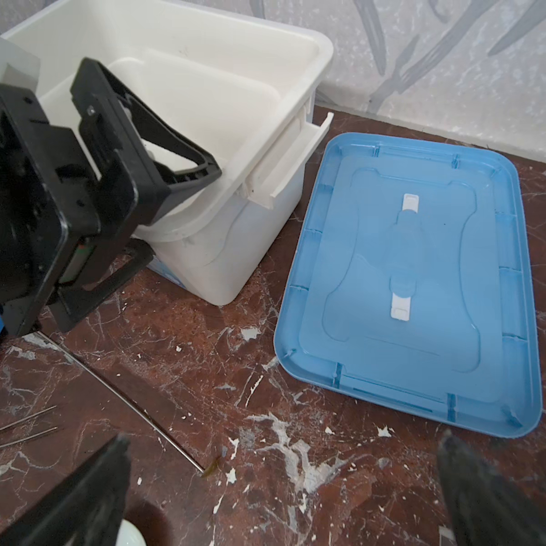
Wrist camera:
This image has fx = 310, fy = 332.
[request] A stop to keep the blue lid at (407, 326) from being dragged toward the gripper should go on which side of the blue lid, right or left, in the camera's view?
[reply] Left.
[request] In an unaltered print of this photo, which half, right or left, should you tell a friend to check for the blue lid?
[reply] Right.
